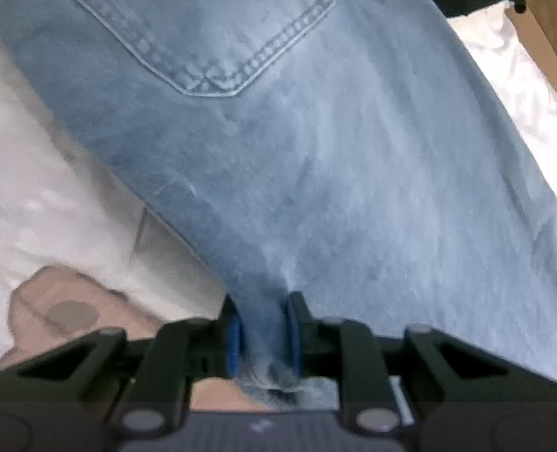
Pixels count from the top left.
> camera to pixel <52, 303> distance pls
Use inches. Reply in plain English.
The estimated depth of pixel <52, 303> from the camera is 7.4 inches.
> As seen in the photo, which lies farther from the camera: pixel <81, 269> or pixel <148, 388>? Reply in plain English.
Of pixel <81, 269> and pixel <148, 388>, the one farther from the camera is pixel <81, 269>.
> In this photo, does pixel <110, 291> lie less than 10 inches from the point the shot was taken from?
yes
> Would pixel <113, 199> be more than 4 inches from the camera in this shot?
yes
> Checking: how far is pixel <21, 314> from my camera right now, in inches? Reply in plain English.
The depth of pixel <21, 314> is 7.3 inches.
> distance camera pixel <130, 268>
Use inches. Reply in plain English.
Pixel <130, 268> lies at roughly 8.0 inches from the camera.
